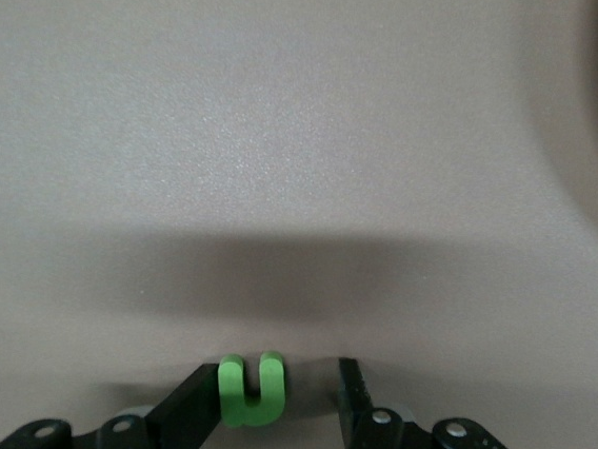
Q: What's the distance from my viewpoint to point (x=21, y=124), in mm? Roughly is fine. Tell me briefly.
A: Roughly 142 millimeters from the viewpoint.
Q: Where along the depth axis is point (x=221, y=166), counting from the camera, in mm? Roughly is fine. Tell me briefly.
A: 147 millimeters, roughly.
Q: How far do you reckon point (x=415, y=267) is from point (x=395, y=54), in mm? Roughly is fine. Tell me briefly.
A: It's about 79 millimeters.
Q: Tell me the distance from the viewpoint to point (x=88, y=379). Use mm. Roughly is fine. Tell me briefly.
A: 147 millimeters from the camera.
